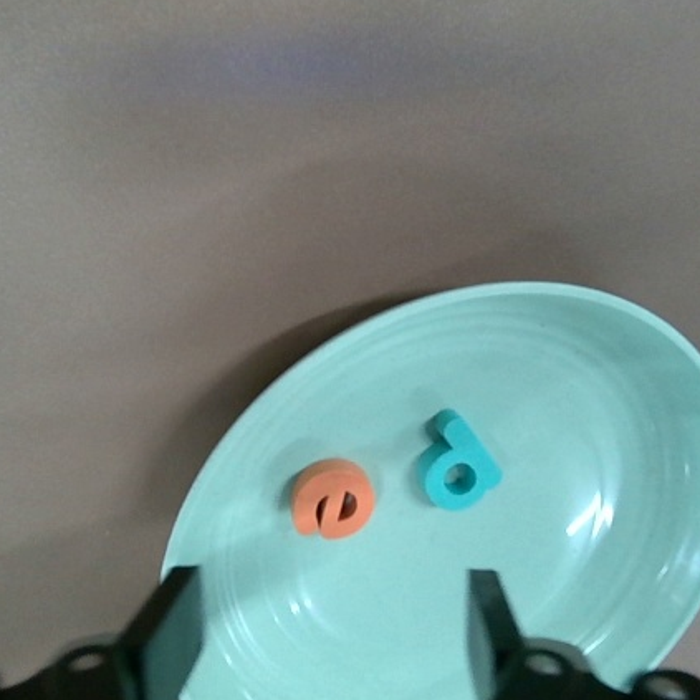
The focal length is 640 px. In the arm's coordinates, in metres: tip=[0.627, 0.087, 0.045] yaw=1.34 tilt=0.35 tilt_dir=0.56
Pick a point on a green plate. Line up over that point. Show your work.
Green plate: pixel (609, 445)
Where the gripper would land: (314, 517)
Gap right in the picture ≈ 0.108 m
Gap up in the picture ≈ 0.006 m
Picture right, in the arm's axes = (cos(yaw), sin(yaw)) = (cos(1.34), sin(1.34)) = (0.229, 0.973)
Picture up, in the arm's axes = (-sin(yaw), cos(yaw)) = (-0.973, 0.229)
Move = gap right × picture right + gap up × picture up = 0.108 × (0.229, 0.973) + 0.006 × (-0.973, 0.229) = (0.019, 0.106) m
New position = tip + move = (0.627, 0.087) + (0.019, 0.106) = (0.646, 0.193) m
Length of the move = √(0.019² + 0.106²) = 0.108 m
Lined up already (within 0.02 m)? 0.108 ≥ 0.02, so no
